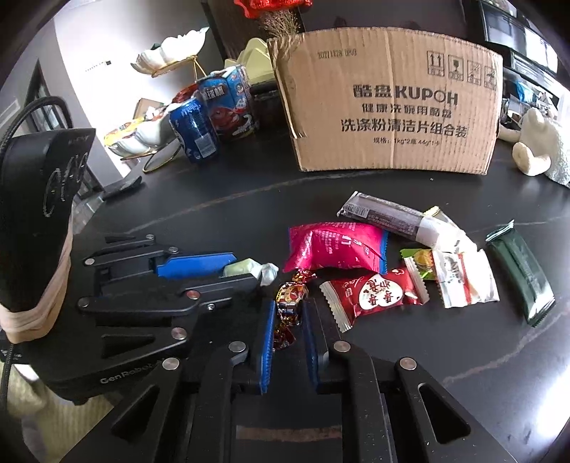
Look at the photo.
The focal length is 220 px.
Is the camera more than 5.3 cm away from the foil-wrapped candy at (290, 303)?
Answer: Yep
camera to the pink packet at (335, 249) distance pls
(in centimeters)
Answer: It's 13.9 cm away.
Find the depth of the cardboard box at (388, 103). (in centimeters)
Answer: Roughly 15.1 cm.
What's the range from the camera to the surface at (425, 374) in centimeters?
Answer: The camera is 5.6 cm from the surface at (425, 374).
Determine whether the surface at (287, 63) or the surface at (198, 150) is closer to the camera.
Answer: Pretty sure it's the surface at (287, 63).
